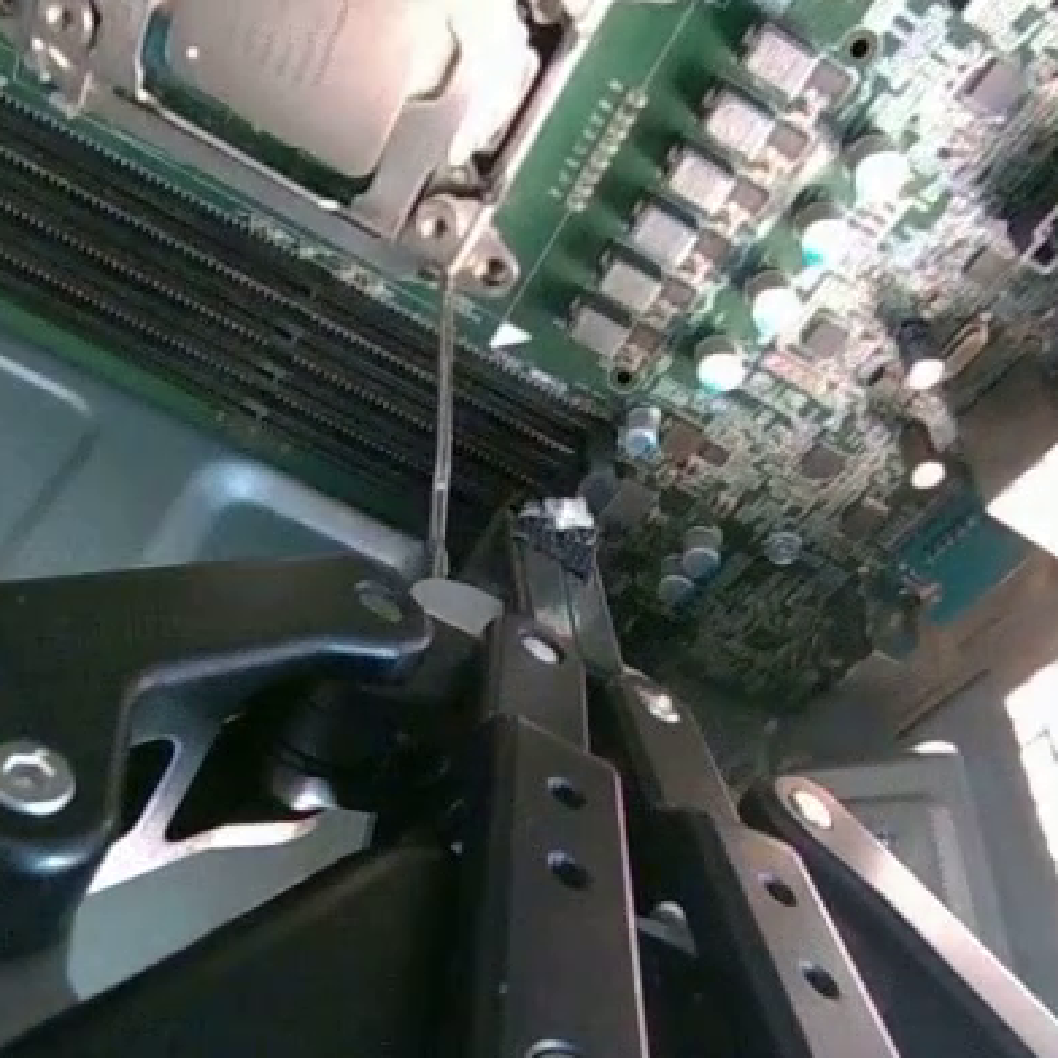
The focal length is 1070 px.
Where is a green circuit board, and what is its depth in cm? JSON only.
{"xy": [843, 554], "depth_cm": 22.6}
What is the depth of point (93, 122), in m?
0.188
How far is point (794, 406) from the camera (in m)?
0.205
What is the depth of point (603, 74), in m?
0.171
